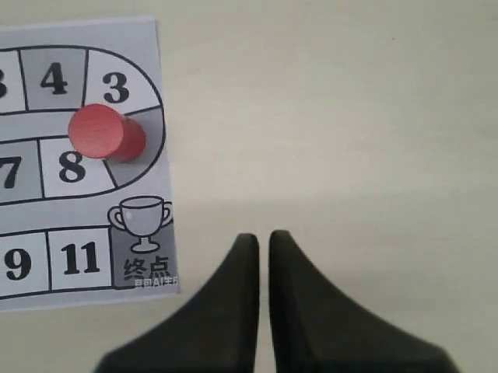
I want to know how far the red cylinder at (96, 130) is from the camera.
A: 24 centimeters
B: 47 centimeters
A
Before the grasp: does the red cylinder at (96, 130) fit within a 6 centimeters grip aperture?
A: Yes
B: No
A
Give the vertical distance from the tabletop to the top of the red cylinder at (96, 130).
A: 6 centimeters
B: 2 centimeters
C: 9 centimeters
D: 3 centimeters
A
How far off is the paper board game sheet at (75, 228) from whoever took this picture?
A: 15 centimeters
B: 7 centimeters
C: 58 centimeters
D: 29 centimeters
D
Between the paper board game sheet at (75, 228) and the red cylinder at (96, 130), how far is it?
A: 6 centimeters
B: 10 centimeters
B
